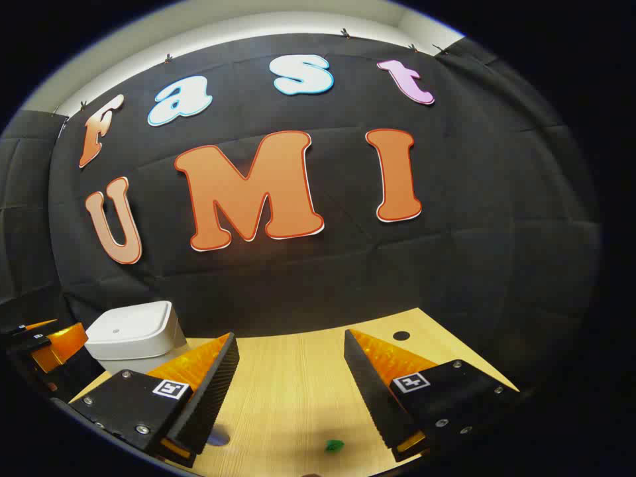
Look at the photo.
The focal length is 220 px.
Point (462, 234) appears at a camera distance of 0.634 metres.
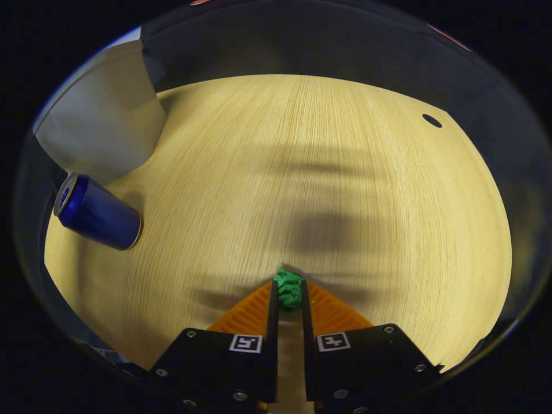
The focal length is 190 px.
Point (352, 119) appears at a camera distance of 0.230 metres.
